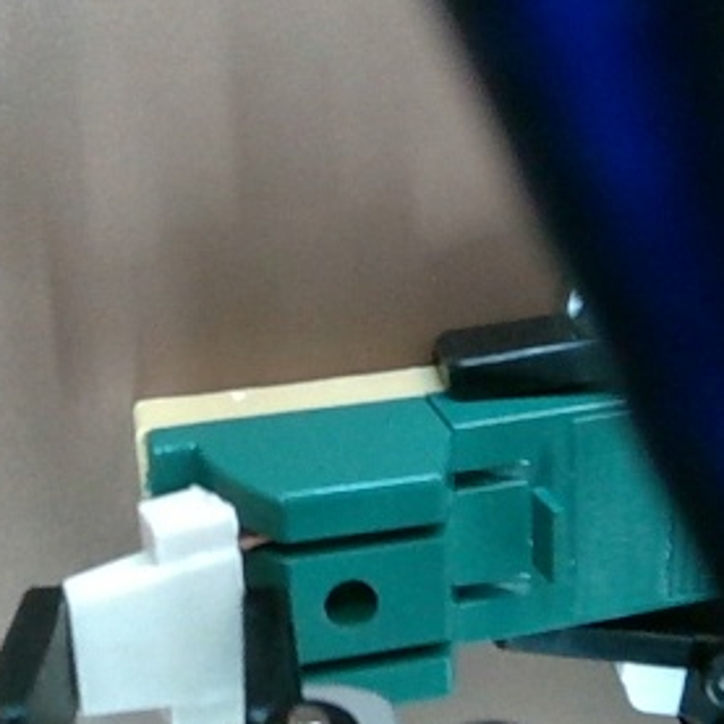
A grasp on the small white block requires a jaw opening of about 0.026 meters.
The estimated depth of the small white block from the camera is 0.154 meters.
